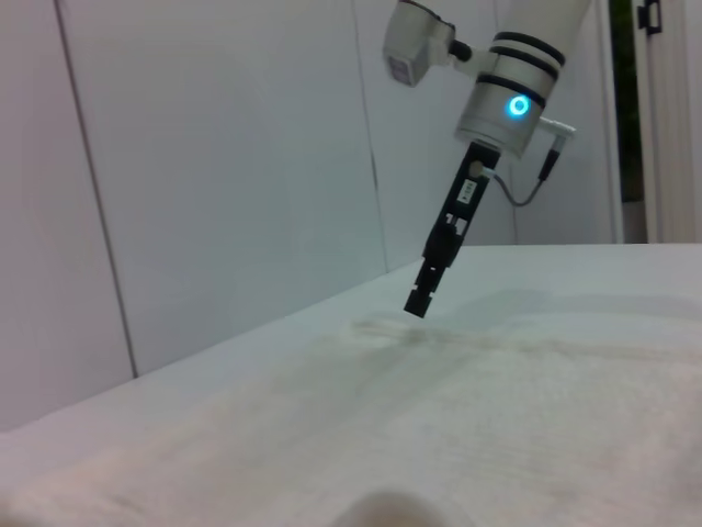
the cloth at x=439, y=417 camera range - 19 in
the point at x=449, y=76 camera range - 42 in
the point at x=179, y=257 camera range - 27 in
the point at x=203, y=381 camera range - 25 in
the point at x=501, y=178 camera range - 48 in
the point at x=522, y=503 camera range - 14 in
